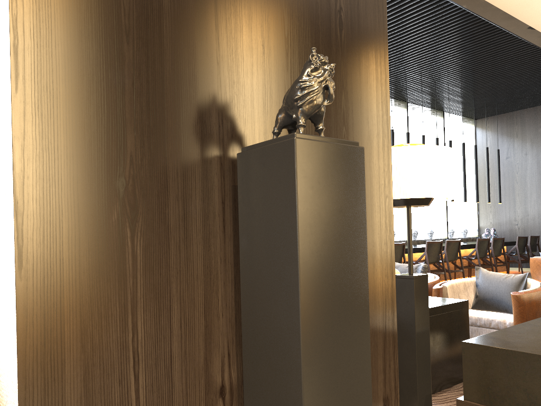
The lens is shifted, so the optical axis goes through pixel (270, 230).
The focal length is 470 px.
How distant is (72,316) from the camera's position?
40.8 inches

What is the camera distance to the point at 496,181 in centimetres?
1213

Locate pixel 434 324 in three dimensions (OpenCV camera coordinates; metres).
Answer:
(0.99, 0.57, 2.83)

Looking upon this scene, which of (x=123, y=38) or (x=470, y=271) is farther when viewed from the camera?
(x=470, y=271)

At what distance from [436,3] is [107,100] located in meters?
6.21

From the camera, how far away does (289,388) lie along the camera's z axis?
43.2 inches

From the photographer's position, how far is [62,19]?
3.41 feet

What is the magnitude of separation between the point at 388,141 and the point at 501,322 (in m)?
2.18

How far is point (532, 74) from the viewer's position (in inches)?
357

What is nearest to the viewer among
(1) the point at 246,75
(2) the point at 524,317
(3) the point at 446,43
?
(1) the point at 246,75

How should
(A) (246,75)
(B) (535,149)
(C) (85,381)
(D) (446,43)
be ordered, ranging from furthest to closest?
(B) (535,149) > (D) (446,43) > (A) (246,75) > (C) (85,381)

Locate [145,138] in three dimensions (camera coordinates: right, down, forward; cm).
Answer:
(-31, -23, 115)

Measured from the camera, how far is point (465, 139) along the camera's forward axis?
485 inches

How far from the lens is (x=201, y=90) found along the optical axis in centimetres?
125

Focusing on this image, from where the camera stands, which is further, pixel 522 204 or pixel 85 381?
pixel 522 204

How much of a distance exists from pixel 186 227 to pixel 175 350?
313mm

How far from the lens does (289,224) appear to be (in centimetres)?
109

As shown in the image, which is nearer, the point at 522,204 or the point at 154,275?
the point at 154,275

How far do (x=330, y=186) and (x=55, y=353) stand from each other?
725mm

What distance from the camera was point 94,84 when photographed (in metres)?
1.08

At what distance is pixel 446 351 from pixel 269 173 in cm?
225

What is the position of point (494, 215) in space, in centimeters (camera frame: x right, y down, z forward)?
(584, -38, 1219)

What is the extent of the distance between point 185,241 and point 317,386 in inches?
19.1
